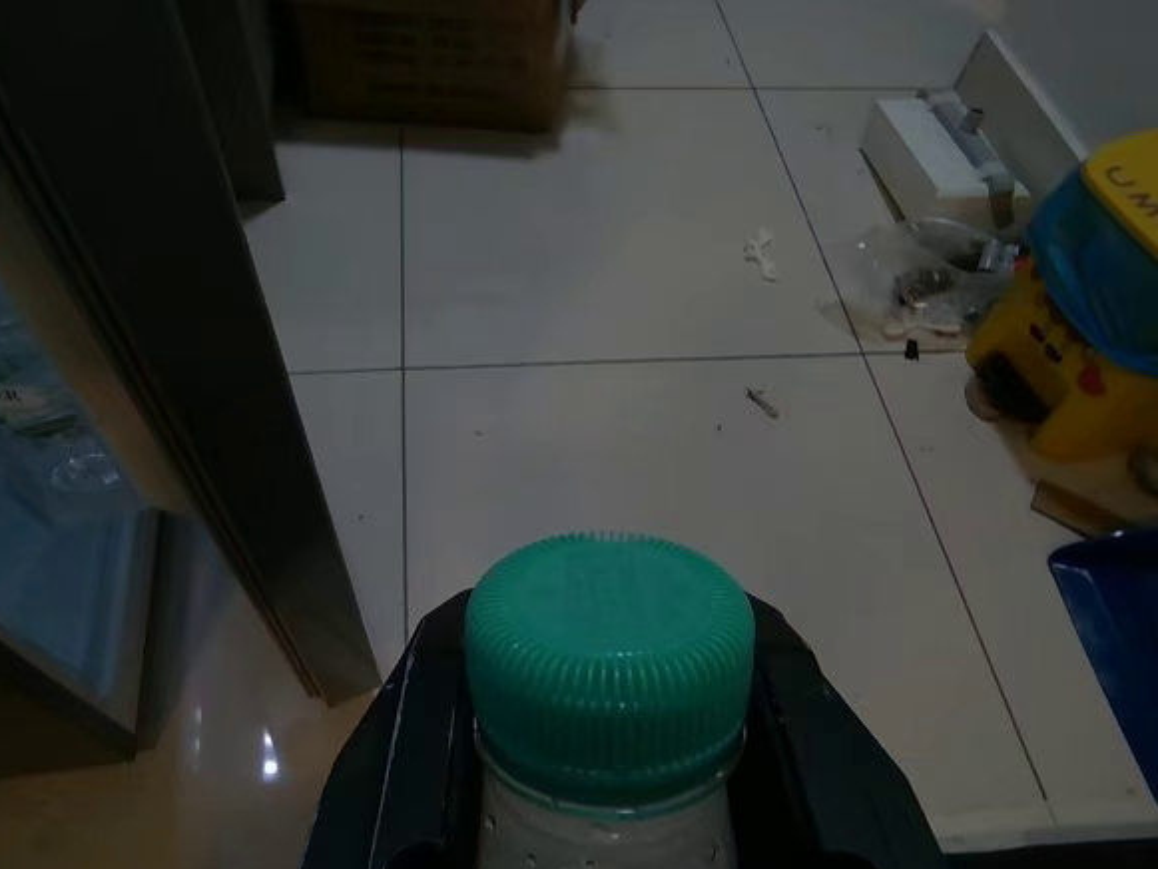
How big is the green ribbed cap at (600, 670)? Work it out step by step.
Actual size ≈ 2.4 cm
Opposite edges: (467, 670), (750, 670)
Size in the image = 750 - 467 = 283 px
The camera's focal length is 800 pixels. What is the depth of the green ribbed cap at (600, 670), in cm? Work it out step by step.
Distance = focal length · actual size / size in the image = 800 · 2.4 / 283 = 6.8 cm
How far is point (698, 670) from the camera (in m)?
0.065
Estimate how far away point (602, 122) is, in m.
1.052
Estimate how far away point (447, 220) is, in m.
0.954
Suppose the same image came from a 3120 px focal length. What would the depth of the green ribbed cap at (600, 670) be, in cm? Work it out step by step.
Distance = focal length · actual size / size in the image = 3120 · 2.4 / 283 = 26.5 cm
